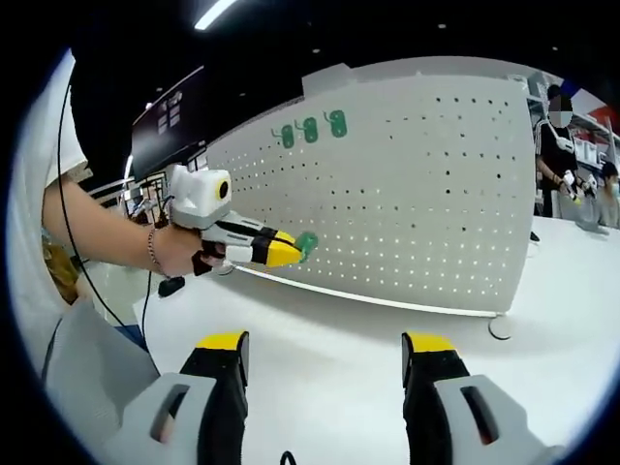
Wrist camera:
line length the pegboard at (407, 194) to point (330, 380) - 11 inches.
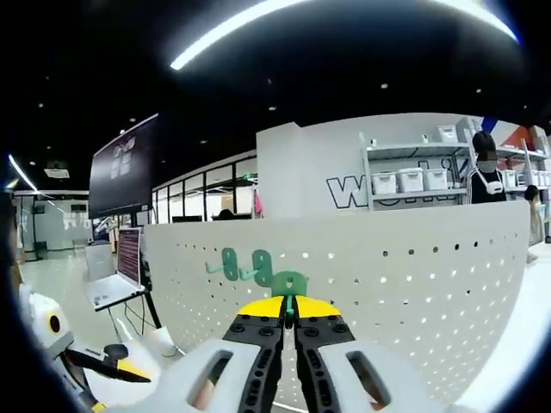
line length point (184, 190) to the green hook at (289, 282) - 214 inches.
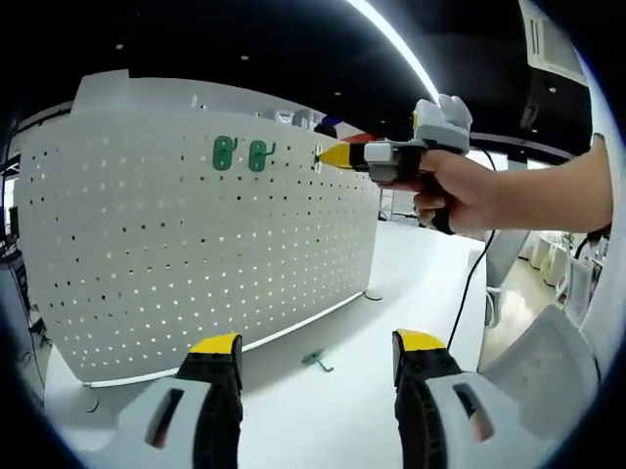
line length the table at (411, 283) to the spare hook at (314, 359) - 18 inches.
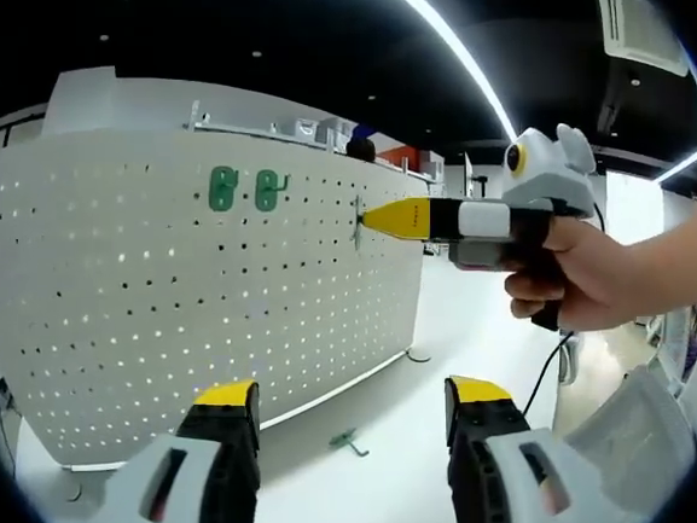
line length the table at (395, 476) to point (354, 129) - 154 inches.
